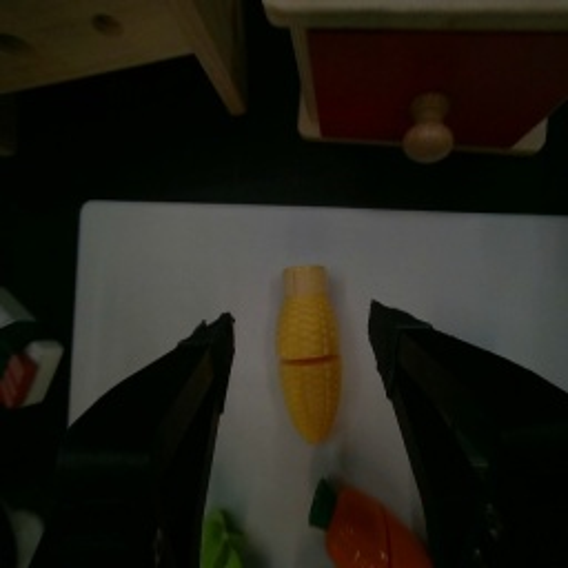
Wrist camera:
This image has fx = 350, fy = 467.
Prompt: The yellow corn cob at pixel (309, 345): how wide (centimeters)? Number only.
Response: 3.4

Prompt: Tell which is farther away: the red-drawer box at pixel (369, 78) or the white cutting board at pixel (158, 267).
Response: white cutting board

